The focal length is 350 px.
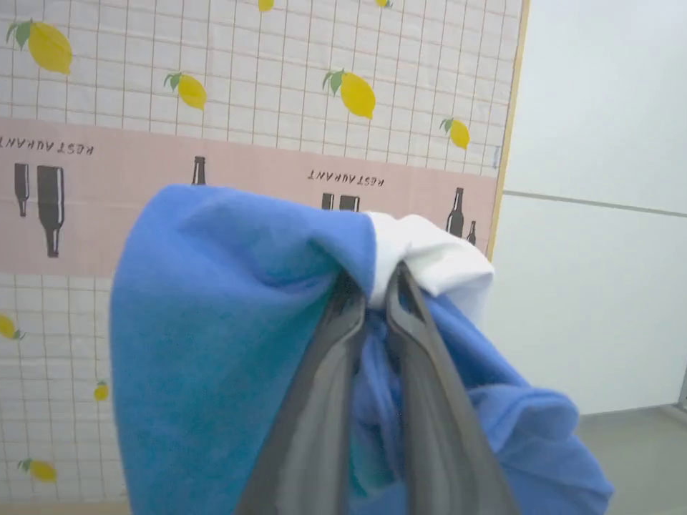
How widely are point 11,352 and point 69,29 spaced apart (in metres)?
0.58

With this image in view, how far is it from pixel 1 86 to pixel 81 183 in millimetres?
196

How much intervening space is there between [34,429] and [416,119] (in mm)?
978

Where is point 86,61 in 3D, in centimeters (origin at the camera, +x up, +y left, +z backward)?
(33.5, 43.7, -59.3)

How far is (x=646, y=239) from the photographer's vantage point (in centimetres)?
115.5

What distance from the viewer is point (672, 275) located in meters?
1.16

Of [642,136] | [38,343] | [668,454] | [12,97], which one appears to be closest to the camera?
[12,97]

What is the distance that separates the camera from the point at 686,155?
1.09 m

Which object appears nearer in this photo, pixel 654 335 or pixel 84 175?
pixel 84 175

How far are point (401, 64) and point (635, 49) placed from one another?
0.88 metres

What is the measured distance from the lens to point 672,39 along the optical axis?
995 mm

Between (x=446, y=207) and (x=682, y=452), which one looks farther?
(x=682, y=452)

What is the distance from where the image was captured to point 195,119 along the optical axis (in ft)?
2.12

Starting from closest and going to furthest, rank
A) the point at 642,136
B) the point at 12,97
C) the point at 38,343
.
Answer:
the point at 12,97
the point at 38,343
the point at 642,136

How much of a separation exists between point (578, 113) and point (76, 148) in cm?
131.5

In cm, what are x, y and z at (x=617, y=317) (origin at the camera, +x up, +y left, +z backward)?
(-20.8, -94.6, -116.2)

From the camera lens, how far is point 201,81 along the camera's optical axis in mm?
635

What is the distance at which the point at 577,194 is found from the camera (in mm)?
1121

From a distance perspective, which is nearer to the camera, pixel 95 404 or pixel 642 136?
pixel 95 404

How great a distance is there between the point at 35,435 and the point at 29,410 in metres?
0.06

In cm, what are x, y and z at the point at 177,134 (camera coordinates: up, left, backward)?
(22.5, 30.1, -64.4)

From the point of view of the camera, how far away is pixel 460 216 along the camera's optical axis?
2.628 feet

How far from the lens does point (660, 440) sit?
4.494 ft
